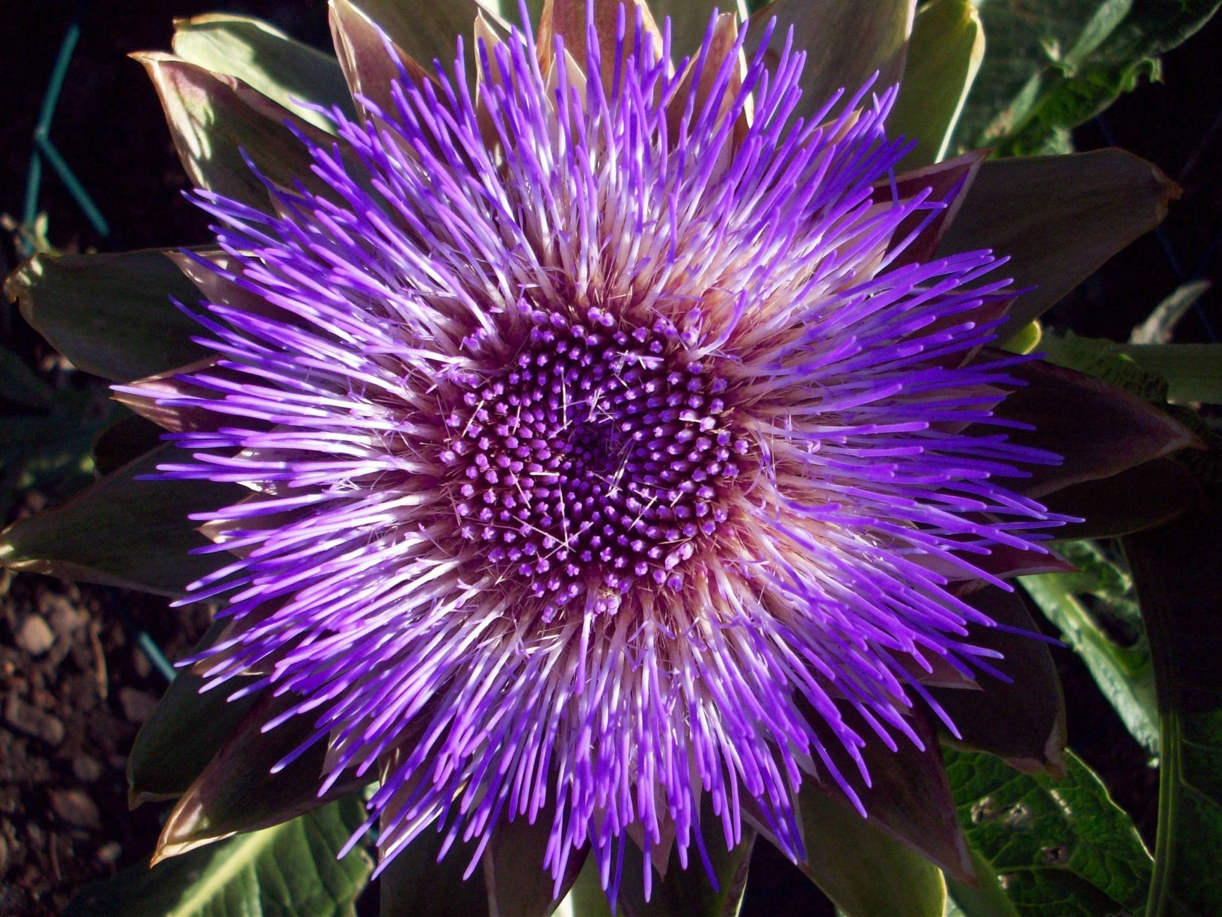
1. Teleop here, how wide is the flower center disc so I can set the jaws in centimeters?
Looks like 4.3cm.
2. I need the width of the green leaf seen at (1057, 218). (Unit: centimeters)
Probably around 3.3cm.
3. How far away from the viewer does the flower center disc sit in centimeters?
Estimated at 21.6cm.
